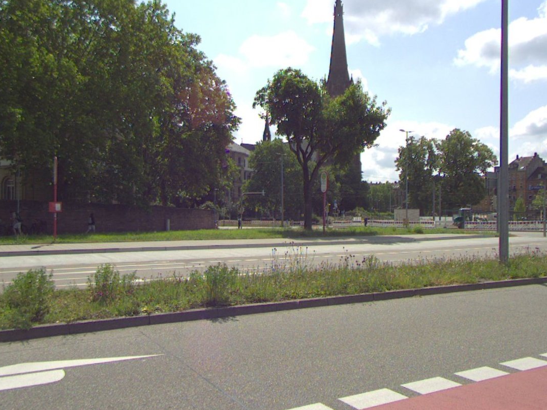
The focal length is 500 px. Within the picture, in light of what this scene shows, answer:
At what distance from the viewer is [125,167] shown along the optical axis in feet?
123

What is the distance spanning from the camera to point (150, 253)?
58.6 feet

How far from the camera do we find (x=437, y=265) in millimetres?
11360

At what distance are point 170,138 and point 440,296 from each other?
36809 mm

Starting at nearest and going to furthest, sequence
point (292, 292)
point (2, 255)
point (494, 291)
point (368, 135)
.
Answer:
point (292, 292) < point (494, 291) < point (2, 255) < point (368, 135)

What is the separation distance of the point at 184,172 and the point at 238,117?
755 centimetres

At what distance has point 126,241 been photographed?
20795mm

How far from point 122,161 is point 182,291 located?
3198 centimetres

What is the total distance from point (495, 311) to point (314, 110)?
27.7 m

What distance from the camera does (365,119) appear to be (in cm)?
3400

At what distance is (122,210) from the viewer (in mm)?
41863

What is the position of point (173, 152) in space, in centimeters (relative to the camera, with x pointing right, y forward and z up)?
(-836, 4083, 418)

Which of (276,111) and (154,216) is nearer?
(276,111)

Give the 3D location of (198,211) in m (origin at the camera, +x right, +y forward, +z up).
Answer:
(-8.46, 54.88, -0.72)

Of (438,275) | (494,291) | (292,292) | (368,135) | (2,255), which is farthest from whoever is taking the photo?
(368,135)

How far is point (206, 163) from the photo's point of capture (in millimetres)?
44964

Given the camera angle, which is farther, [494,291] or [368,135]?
[368,135]

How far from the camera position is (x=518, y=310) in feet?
25.5

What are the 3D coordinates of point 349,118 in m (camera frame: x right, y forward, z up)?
(4.89, 33.54, 5.47)

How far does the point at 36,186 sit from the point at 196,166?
59.2 ft

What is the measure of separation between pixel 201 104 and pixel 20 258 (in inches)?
1295

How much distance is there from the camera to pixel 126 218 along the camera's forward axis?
42.2 metres

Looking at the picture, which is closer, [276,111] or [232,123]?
[276,111]
